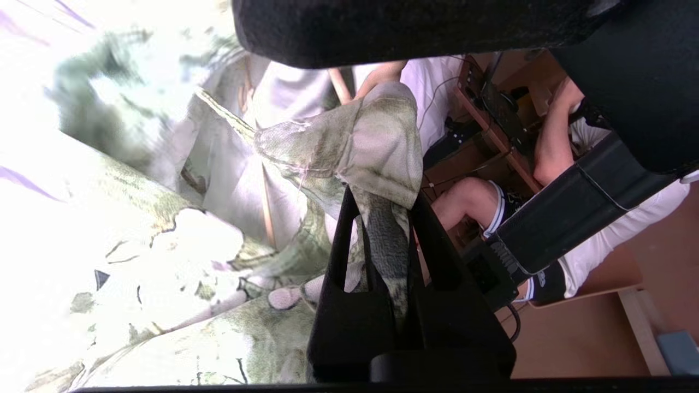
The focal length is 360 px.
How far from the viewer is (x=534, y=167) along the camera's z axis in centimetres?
95.0

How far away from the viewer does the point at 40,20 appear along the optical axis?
0.400 meters

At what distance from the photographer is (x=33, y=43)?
1.256ft

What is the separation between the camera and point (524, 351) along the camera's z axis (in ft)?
4.209
